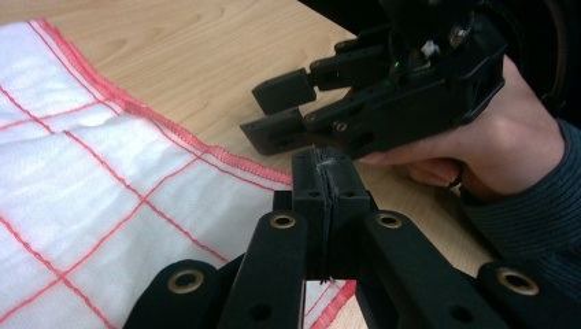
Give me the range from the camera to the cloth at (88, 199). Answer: 15.6 centimeters
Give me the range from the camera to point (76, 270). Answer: 13.6 centimeters
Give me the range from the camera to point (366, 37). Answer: 18.4 centimeters
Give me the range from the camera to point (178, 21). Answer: 27.7 centimeters
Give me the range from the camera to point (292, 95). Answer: 20.2 centimeters
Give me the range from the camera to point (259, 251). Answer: 6.1 centimeters
